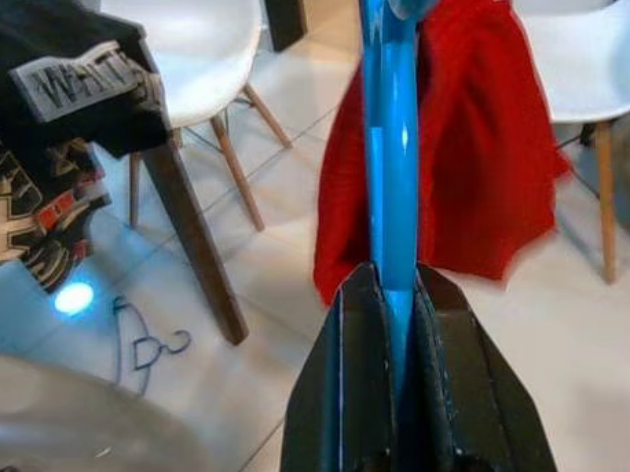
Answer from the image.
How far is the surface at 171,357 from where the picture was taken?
1205 millimetres
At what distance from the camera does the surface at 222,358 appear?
1174 millimetres
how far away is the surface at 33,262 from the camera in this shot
681 millimetres
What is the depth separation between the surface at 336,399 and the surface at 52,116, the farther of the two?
544 millimetres
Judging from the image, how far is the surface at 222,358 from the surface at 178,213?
366 millimetres
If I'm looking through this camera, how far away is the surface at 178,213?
953 millimetres
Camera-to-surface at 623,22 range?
1020 millimetres
